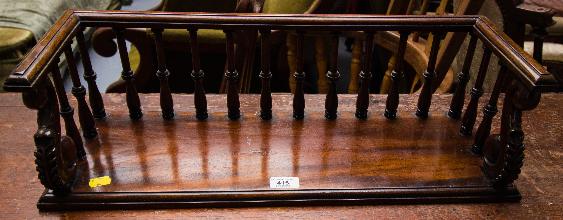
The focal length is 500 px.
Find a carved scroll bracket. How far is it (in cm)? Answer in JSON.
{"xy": [52, 141], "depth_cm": 50.3}
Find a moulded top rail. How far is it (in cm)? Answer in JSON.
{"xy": [272, 21], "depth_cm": 57.9}
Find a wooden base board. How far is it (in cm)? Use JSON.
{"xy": [273, 198], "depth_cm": 54.7}
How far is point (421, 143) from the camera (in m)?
0.623
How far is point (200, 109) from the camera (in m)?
0.661
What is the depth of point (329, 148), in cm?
61.5
